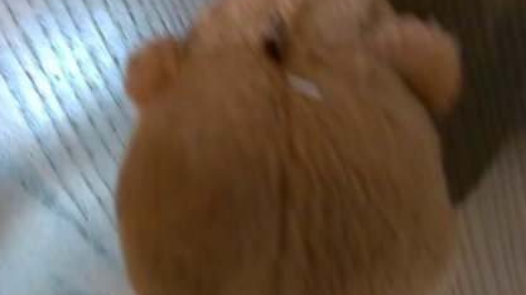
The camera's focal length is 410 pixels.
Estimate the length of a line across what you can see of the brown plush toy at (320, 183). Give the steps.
Actual size ≈ 6.8 cm
Opposite edges: (119, 176), (446, 189)
Apparent size = √((446 - 119)² + (189 - 176)²) = 327 px
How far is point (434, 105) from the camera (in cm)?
8.1
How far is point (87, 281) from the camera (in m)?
0.189
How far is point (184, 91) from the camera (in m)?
0.082
